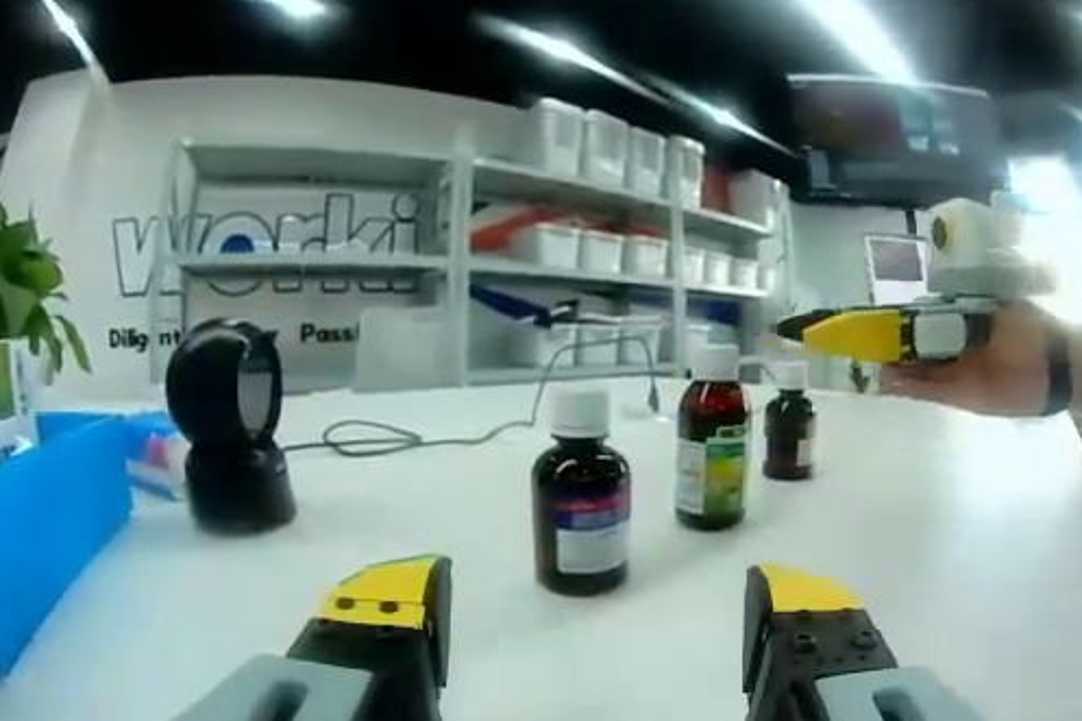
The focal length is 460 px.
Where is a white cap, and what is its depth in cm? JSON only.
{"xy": [580, 408], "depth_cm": 22.6}
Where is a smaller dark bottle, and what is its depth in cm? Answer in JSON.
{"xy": [580, 482], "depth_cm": 21.6}
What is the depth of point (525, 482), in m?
0.411
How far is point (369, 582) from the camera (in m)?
0.095
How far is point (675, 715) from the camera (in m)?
0.133
